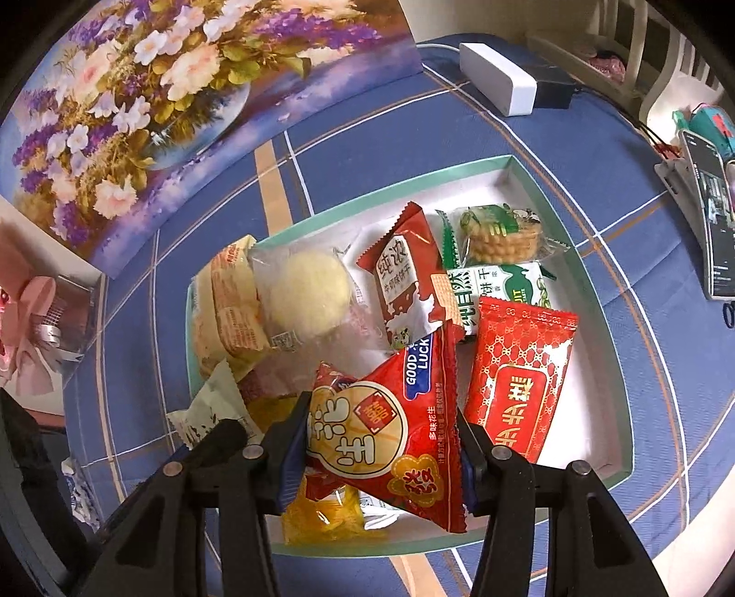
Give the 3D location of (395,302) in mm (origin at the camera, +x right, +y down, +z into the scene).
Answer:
(13, -11, 160)

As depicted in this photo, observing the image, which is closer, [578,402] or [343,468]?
[343,468]

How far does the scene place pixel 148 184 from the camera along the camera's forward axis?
0.840 feet

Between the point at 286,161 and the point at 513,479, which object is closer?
the point at 513,479

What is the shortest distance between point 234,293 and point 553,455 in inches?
8.78

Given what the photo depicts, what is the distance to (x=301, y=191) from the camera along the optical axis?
0.796ft

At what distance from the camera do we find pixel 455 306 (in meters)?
0.146

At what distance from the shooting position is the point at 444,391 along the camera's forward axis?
91 millimetres

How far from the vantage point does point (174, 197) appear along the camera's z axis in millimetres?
293

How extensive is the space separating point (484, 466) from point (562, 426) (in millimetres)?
117

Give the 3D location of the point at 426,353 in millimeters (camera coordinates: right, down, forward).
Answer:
(19, 11, 98)

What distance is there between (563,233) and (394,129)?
0.189 metres

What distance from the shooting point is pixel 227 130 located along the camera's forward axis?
0.819ft

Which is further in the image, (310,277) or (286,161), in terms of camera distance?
(286,161)

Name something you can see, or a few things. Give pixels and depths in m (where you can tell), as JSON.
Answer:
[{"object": "round pale cake", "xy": [308, 294], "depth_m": 0.163}, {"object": "dark red biscuit packet", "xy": [404, 280], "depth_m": 0.151}, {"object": "phone", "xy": [711, 220]}, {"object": "red patterned packet", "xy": [519, 381], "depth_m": 0.135}, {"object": "white block", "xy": [498, 85]}]

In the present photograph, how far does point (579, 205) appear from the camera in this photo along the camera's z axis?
0.167 metres

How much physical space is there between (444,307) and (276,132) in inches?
12.13

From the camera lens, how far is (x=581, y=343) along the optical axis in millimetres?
148
